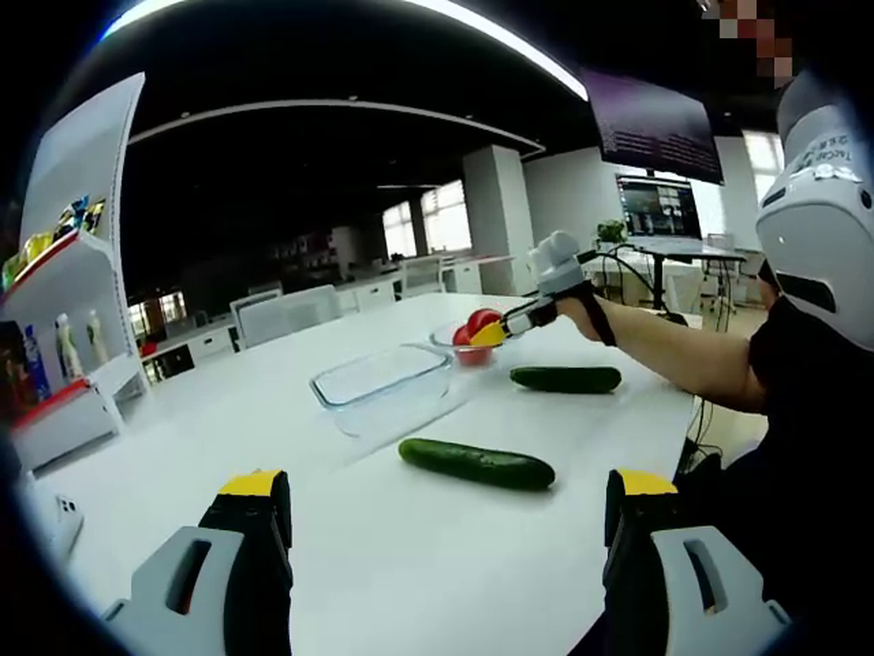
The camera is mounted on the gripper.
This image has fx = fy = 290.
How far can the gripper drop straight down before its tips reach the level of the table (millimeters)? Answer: The tips are 127 millimetres up.
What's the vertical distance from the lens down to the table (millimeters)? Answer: The camera is at 210 millimetres.
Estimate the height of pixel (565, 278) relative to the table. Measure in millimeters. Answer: Its height is 156 millimetres.
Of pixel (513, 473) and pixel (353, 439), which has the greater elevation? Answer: It's pixel (513, 473).
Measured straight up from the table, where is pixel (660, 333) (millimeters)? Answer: It's 85 millimetres up.
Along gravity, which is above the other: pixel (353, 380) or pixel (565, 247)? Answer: Pixel (565, 247) is higher.
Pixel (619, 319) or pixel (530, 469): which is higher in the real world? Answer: It's pixel (619, 319).
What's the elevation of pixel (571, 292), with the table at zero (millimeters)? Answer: It's 138 millimetres up.
